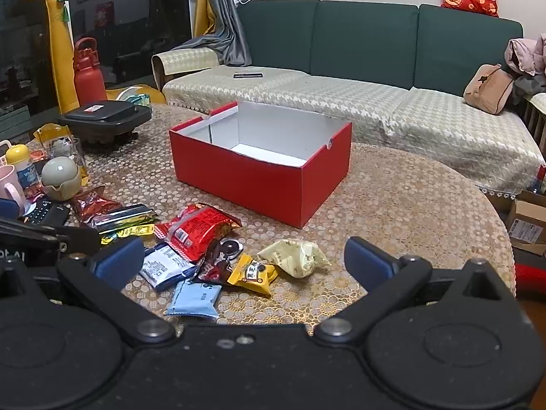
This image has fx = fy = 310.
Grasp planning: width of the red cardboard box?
329 mm
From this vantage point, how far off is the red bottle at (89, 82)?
871 mm
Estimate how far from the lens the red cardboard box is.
488 mm
